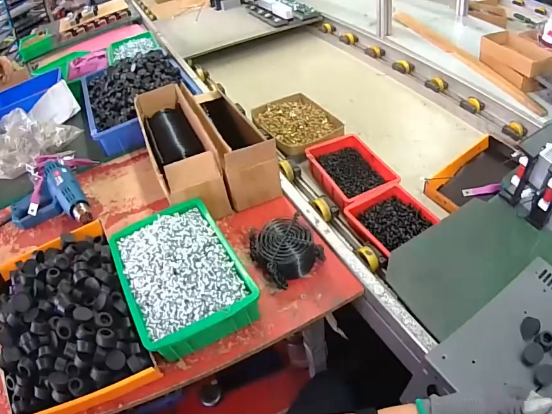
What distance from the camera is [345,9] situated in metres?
1.440

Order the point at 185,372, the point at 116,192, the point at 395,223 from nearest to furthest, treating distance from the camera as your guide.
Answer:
the point at 185,372 → the point at 395,223 → the point at 116,192

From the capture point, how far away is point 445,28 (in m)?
1.352

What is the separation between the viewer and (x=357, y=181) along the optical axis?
83.2cm

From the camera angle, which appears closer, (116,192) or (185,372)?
(185,372)

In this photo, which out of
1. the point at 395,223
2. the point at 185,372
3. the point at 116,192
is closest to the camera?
the point at 185,372

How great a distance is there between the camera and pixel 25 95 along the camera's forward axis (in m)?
1.062

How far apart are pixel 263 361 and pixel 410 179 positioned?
551 mm

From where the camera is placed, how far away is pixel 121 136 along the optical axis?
858 mm

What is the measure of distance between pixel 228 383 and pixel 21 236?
0.590m

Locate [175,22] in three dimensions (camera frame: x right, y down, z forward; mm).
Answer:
(-452, -792, 1551)

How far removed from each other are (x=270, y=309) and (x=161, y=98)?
552mm

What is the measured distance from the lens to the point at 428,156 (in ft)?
2.937

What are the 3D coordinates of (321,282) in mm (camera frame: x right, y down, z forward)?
(70, 120, 611)

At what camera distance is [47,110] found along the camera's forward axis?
41.01 inches

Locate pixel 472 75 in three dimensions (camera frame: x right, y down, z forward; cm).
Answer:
(56.5, -36.4, 98.3)

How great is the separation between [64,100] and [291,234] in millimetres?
865

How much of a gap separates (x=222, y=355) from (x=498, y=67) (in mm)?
1021

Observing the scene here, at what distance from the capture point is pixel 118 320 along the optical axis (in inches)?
21.52

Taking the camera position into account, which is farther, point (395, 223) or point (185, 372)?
point (395, 223)

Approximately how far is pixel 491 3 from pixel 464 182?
53.96 inches

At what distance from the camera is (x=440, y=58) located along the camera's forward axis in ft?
3.511

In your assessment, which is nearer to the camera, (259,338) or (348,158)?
(259,338)
